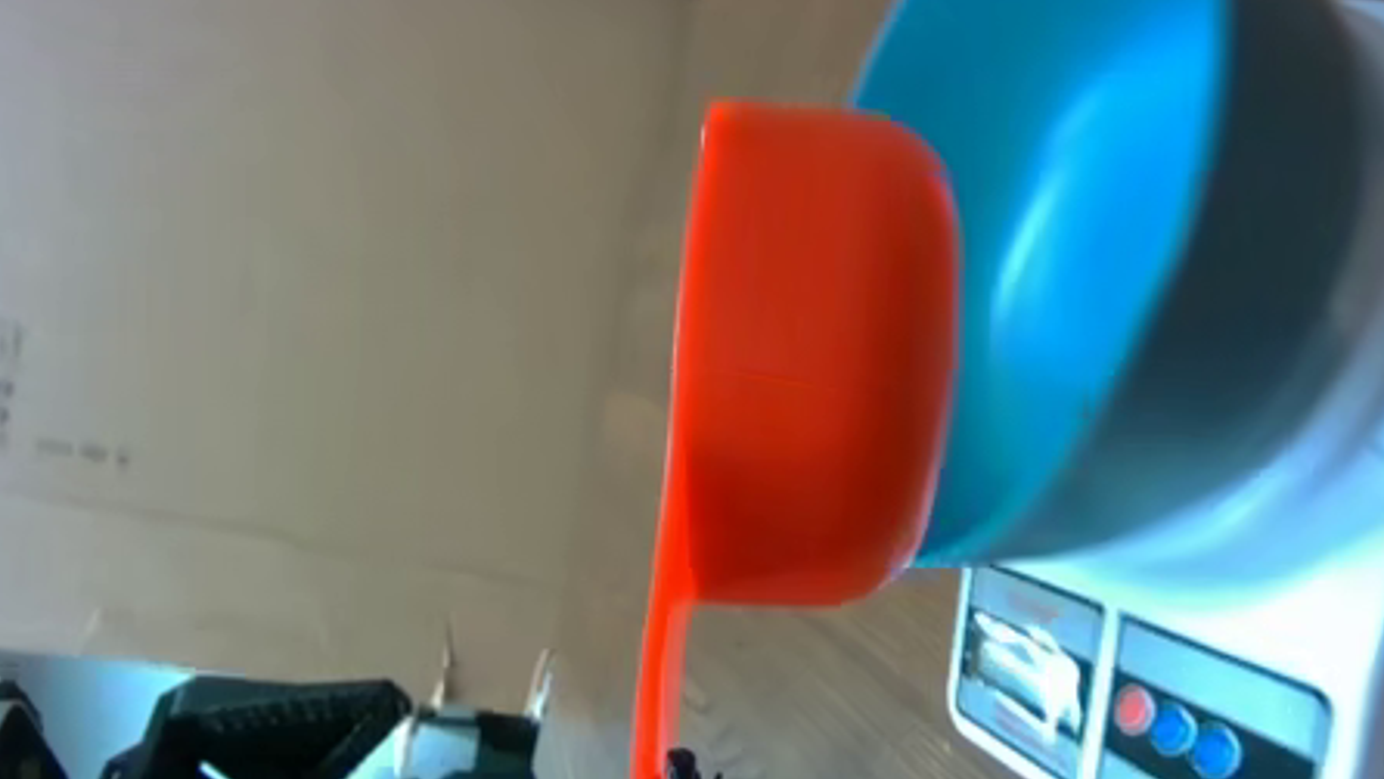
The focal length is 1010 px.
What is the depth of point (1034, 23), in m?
0.269
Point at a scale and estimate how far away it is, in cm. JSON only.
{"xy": [1193, 659], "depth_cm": 25.2}
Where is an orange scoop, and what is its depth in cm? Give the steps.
Pixel: (811, 361)
Opposite edges: (667, 466), (932, 494)
Span in the image = √((932 - 667)² + (494 - 466)²) = 266 px
Real span ≈ 2.8 cm
Depth = focal length × real span / span in the image = 1010 × 2.8 / 266 = 10.6 cm
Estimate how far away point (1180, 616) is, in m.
0.257
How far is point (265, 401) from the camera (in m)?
0.967
